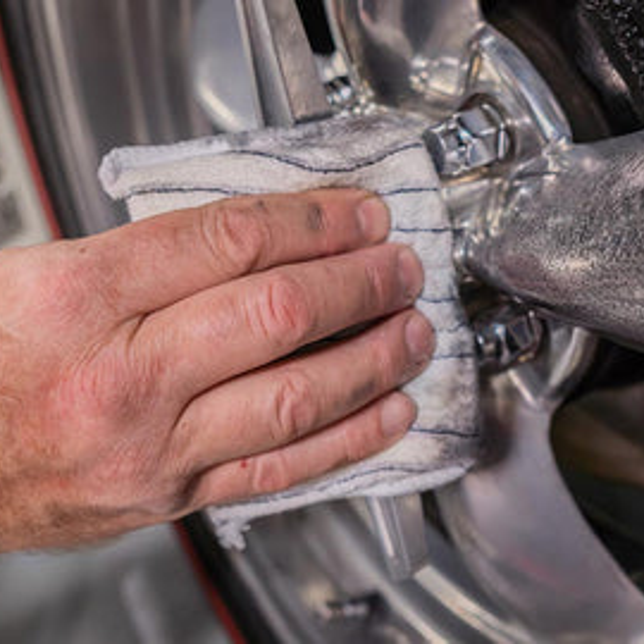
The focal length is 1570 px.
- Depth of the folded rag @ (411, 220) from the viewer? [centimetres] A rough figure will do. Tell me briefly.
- Maybe 48 cm.
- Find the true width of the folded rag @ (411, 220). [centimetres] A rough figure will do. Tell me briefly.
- The folded rag @ (411, 220): about 12 cm.
